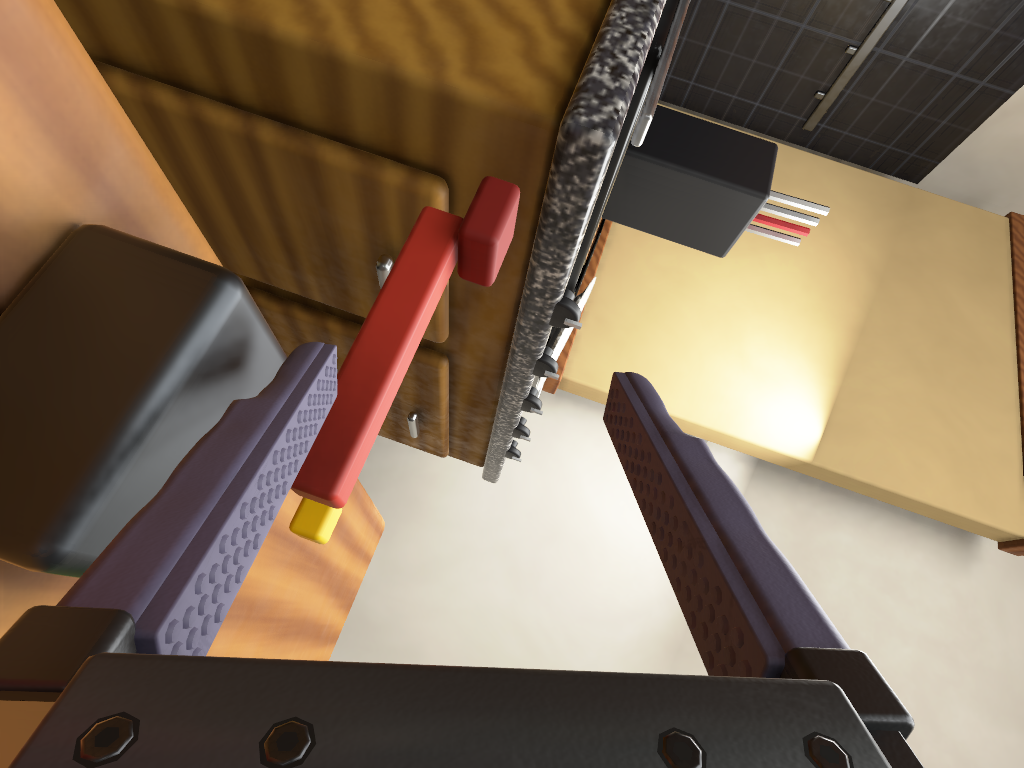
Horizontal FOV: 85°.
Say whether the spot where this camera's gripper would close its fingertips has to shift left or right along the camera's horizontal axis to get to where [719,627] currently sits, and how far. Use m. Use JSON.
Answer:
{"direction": "right", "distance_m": 0.045}

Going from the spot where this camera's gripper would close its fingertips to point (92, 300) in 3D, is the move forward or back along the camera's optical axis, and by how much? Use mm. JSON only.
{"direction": "back", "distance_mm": 40}

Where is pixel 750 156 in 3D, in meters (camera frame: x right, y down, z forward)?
(0.421, -0.402, 0.987)

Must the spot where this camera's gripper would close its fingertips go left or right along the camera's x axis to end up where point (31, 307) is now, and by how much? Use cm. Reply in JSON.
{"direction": "left", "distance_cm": 9.7}

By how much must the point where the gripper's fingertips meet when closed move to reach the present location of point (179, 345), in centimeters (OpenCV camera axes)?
(-6.4, -0.9, -4.1)

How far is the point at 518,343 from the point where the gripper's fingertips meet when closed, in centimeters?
48.2

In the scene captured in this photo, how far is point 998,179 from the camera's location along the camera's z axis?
6.605 feet

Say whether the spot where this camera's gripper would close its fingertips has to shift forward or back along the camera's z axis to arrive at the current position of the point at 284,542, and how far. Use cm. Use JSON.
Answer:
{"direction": "forward", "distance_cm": 20.1}

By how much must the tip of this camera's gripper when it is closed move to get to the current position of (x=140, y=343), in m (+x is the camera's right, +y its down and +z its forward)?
(-0.072, -0.009, -0.043)

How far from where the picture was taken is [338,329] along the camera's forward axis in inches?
30.63

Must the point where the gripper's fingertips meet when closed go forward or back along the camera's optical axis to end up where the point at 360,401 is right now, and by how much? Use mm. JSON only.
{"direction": "forward", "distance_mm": 35}

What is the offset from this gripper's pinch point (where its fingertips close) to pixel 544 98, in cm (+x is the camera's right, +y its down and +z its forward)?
(3.4, -20.4, 23.1)

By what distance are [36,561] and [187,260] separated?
71 mm

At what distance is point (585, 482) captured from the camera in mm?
1601

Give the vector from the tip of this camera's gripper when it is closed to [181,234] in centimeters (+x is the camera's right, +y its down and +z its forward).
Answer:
(-9.4, -4.7, 0.9)

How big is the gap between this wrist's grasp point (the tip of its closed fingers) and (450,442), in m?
1.011

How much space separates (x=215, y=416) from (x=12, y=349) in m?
0.043

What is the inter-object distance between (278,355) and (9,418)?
2.55 inches

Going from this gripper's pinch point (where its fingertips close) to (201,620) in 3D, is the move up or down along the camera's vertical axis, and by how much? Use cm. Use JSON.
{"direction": "down", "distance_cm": 3.5}

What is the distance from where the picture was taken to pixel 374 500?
1521mm
